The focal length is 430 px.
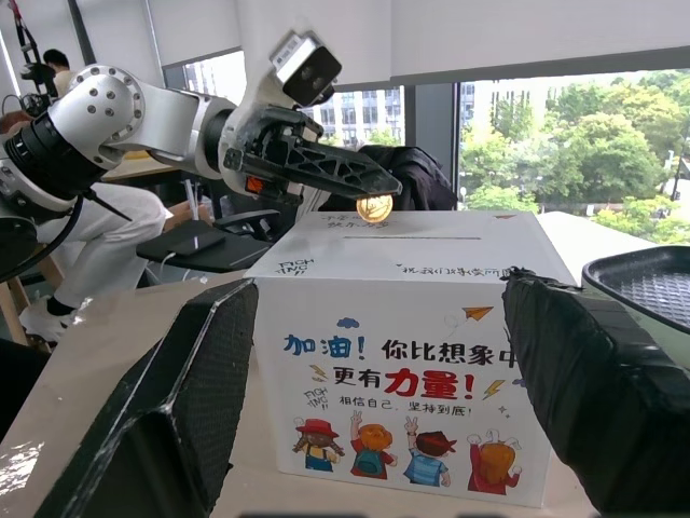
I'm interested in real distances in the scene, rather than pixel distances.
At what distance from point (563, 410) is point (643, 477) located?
0.63 inches

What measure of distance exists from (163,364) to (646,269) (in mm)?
529

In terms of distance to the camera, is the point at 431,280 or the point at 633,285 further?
the point at 633,285

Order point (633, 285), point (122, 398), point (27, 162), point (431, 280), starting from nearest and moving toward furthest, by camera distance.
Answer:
point (122, 398) < point (431, 280) < point (27, 162) < point (633, 285)

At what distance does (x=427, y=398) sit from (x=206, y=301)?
172 mm

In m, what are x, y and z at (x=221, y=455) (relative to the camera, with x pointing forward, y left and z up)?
(0.074, 0.020, -0.034)

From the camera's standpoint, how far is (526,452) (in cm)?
22.0

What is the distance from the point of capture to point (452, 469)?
0.233 metres

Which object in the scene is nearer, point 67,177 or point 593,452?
point 593,452

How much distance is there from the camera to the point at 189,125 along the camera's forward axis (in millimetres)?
311

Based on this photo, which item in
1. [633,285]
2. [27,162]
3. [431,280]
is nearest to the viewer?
[431,280]

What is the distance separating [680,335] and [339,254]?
0.300m

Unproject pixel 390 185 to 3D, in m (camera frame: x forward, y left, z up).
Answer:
(0.268, -0.033, 0.047)

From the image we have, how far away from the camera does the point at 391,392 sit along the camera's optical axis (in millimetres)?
226

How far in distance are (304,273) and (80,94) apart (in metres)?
0.216

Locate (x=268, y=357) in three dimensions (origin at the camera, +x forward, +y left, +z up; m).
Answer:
(0.241, 0.039, -0.055)

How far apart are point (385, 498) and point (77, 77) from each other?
350 millimetres

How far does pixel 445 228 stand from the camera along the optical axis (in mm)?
270

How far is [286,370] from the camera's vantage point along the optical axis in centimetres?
24.0

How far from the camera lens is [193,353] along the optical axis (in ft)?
0.221

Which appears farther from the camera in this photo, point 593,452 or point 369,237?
point 369,237

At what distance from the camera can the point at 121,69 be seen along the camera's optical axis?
0.996 feet

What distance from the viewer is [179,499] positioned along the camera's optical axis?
0.064m
